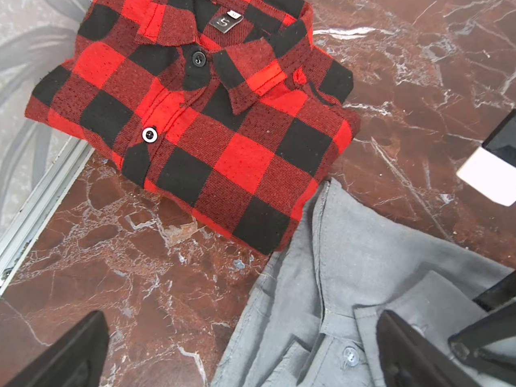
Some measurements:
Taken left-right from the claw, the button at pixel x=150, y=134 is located 75 mm to the left.
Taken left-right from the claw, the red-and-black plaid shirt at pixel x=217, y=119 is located 19 mm to the left.
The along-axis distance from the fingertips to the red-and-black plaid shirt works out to 173 mm.
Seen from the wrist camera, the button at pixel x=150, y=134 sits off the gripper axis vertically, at 11 mm up.
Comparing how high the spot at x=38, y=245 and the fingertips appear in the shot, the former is higher.
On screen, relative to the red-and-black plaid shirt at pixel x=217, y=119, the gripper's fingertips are lower.
